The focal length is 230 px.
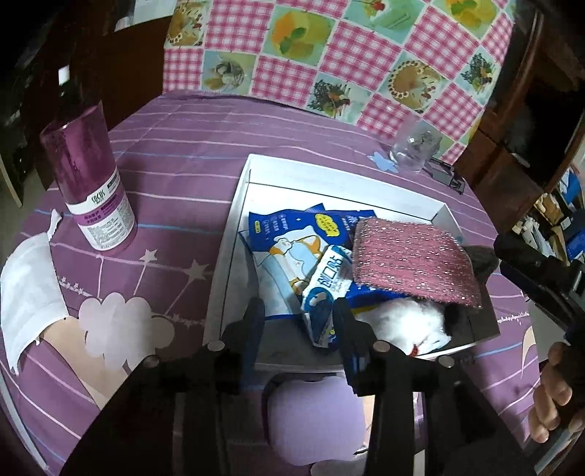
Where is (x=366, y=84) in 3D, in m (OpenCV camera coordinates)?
(0.139, -0.326, 0.353)

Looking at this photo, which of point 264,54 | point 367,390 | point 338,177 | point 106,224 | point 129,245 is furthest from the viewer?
point 264,54

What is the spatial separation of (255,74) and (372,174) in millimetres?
324

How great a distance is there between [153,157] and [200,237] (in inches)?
6.73

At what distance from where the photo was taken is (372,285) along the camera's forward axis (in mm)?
134

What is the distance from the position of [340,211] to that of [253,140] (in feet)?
0.65

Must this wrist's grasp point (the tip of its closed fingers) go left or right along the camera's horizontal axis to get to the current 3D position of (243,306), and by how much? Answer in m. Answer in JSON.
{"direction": "left", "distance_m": 0.040}

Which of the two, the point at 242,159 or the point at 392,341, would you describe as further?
the point at 242,159

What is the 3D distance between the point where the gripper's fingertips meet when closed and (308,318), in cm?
1.2

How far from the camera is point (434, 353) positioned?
12.6 cm

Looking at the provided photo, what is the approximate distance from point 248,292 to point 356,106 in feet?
1.47

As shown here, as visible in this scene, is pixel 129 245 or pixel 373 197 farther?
pixel 373 197

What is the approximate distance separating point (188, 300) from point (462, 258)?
0.22 meters

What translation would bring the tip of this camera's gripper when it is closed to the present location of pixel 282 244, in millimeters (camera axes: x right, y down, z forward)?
(-11, -36, 36)

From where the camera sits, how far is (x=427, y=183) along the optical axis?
14.58 inches

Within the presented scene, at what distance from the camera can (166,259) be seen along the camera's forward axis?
170mm

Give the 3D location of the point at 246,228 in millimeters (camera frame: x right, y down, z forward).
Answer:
(-47, -16, 203)

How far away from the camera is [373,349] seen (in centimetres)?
7.5

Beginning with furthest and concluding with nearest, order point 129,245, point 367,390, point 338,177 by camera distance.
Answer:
point 338,177, point 129,245, point 367,390

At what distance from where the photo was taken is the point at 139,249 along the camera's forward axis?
168 millimetres

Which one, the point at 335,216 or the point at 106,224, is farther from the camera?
the point at 335,216

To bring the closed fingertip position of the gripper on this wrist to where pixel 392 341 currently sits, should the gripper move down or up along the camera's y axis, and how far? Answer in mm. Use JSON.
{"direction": "down", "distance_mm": 19}

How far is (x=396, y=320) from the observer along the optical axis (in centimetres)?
11.2

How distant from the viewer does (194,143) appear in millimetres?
283

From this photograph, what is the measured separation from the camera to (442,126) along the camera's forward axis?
388mm

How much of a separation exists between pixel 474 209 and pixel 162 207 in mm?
554

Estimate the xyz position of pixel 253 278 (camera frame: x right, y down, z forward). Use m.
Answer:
(-0.035, 0.026, 0.176)
